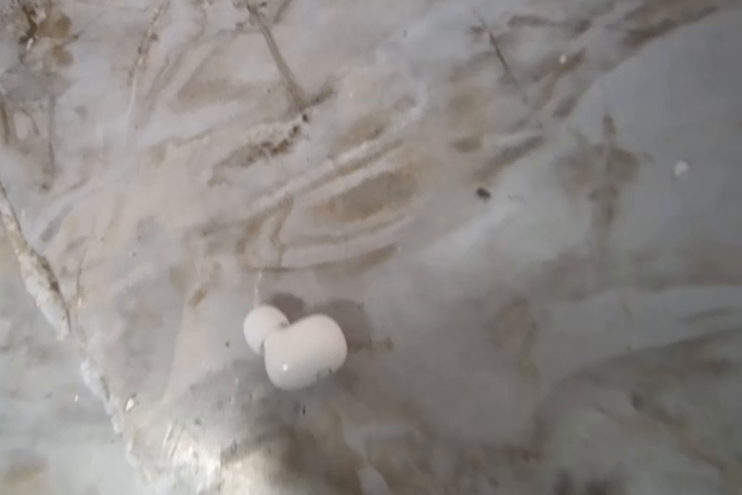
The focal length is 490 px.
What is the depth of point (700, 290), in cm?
11.3
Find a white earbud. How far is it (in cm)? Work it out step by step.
Position in the image: (303, 349)
Edge pixels: (277, 309), (320, 377)
Apparent size = √((320 - 277)² + (377 - 309)²) = 80 px
True size ≈ 2.0 cm
Distance from the camera = focal length · true size / apparent size = 490 · 2.0 / 80 = 12.2 cm
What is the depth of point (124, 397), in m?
0.14
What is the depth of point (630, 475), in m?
0.12
